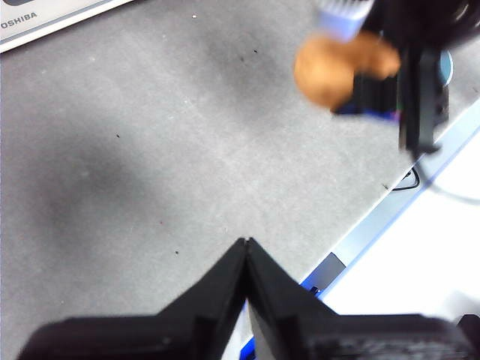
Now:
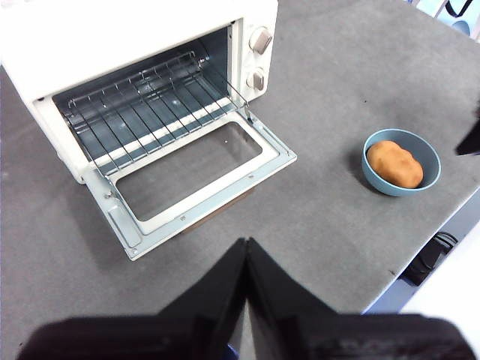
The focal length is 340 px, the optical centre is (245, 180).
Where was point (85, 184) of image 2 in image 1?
out of view
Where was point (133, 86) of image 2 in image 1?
out of view
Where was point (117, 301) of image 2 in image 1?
[51, 214]
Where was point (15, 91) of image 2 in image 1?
out of view
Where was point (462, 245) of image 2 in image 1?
[457, 160]
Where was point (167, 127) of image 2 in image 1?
out of view
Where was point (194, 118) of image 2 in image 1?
out of view
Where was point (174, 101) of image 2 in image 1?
out of view
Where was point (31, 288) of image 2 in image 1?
out of view
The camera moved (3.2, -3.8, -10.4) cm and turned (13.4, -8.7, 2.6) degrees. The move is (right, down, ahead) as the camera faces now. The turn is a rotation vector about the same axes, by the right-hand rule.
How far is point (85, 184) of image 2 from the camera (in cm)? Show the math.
Match in image 1: out of view, so can't triangulate
Estimated depth ≈ 54.9 cm
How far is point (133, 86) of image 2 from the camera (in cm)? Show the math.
Match in image 1: out of view, so can't triangulate
Estimated depth ≈ 60.7 cm
